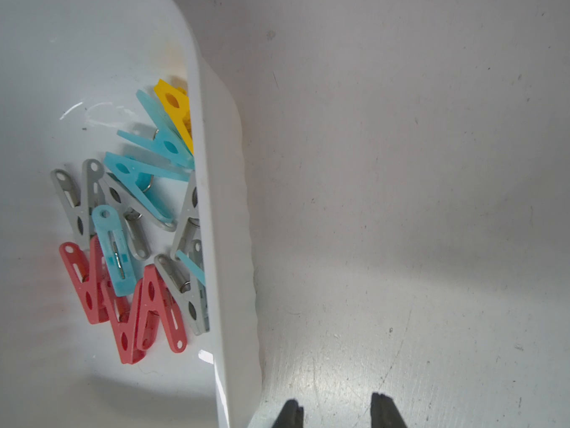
Would swinging the camera left bring the yellow clothespin at (174, 97) closer to the middle of the image?
yes
If arms enter from the left and right edges of the photo and the nearer arm always does the grasp, should the left arm take the yellow clothespin at (174, 97)?
yes
Which vertical edge of the frame is the closest one to the red clothespin at (87, 271), left or right?
left
